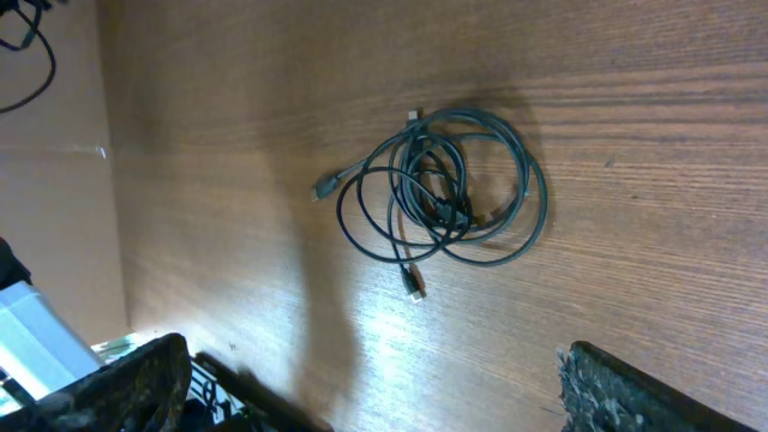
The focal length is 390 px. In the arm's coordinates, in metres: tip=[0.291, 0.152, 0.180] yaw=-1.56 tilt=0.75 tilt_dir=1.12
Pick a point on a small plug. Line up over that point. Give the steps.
Small plug: at (329, 180)
Going straight down, the gripper lands at: (579, 244)
Gap right in the picture ~ -0.222 m
Gap up in the picture ~ 0.033 m
Picture right, in the arm's axes = (cos(yaw), sin(yaw)) = (cos(-1.56), sin(-1.56)) = (0.011, -1.000)
Picture up, in the arm's axes = (-sin(yaw), cos(yaw)) = (1.000, 0.011)
Move = gap right * picture right + gap up * picture up = -0.222 * (0.011, -1.000) + 0.033 * (1.000, 0.011) = (0.031, 0.222) m
Goal = tip + move = (0.291, 0.152) + (0.031, 0.222) = (0.322, 0.374) m
Length of the move = sqrt(0.031**2 + 0.222**2) = 0.224 m
Already lined up (within 0.02 m)? 0.224 >= 0.02, so no
